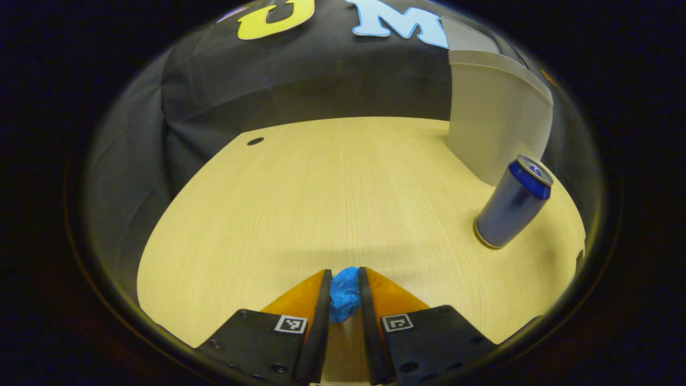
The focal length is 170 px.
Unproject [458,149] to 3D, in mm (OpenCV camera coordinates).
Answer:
(259, -122, 306)

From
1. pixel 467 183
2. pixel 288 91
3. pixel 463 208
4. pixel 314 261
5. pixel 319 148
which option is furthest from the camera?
pixel 288 91

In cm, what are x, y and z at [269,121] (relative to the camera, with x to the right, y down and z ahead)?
(-27.6, -32.4, 53.9)

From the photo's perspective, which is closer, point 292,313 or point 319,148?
point 292,313

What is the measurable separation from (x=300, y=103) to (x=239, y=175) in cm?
36.8

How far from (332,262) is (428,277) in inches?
4.16

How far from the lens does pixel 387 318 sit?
6.3 cm

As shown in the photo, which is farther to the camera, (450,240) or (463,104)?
(463,104)

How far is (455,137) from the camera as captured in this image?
30.6cm

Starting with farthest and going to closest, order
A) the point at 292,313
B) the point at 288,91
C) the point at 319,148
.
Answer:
the point at 288,91, the point at 319,148, the point at 292,313

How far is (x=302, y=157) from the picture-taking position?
0.341m

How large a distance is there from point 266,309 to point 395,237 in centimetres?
15.8

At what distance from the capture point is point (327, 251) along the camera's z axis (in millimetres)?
181

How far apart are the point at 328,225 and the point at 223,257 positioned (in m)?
0.154

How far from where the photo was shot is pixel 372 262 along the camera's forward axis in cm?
16.7

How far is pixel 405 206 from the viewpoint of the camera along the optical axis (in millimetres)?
222

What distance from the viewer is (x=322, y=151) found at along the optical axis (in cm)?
35.5

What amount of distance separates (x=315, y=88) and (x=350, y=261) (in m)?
0.571

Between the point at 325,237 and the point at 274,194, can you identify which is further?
the point at 274,194

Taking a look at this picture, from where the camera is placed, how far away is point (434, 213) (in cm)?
20.8

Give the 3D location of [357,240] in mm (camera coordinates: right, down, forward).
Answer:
(16, 55, 190)

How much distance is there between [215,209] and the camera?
242mm

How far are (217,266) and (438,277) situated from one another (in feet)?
0.875
